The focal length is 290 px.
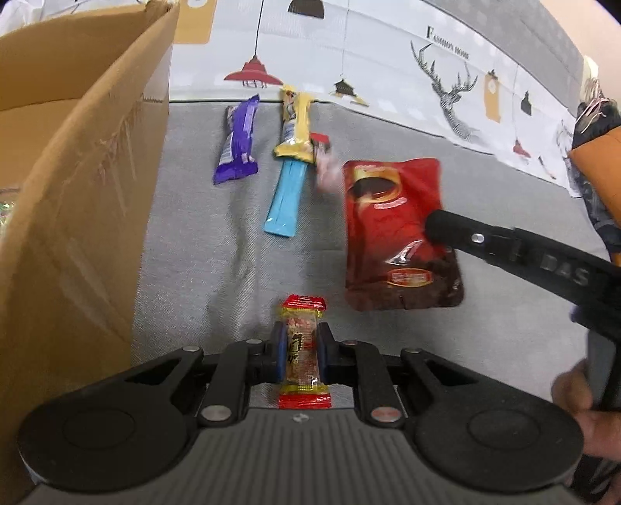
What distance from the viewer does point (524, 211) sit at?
1.241ft

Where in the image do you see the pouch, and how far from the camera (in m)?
[392,218], 0.180 m

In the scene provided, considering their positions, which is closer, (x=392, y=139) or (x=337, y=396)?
(x=337, y=396)

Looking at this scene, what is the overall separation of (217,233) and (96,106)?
14.0cm

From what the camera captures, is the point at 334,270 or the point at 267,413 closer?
the point at 267,413

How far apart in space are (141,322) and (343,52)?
445mm

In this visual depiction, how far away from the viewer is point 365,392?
2.67 inches

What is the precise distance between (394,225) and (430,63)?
450 millimetres

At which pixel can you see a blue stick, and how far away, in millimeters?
(287,198), 238 millimeters

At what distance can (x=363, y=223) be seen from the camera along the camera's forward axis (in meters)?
0.183

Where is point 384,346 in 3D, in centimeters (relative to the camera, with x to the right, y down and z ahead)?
(5.8, 6.2, 19.8)

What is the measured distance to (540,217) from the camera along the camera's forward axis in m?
0.399

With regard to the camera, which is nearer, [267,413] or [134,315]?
[267,413]

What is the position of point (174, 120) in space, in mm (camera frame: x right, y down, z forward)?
(-137, -148, 258)

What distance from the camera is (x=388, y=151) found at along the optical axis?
1.057ft

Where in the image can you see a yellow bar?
[297, 124]

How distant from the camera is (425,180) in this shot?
18.7cm

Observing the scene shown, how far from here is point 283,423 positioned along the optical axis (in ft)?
0.188

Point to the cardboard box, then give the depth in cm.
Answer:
(78, 163), 7.0 cm

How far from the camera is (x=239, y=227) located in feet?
0.706

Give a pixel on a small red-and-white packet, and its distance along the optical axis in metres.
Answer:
[324,163], 0.276 metres

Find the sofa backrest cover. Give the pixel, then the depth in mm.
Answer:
(388, 66), 391 mm

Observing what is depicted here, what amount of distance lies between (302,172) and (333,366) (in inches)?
7.91
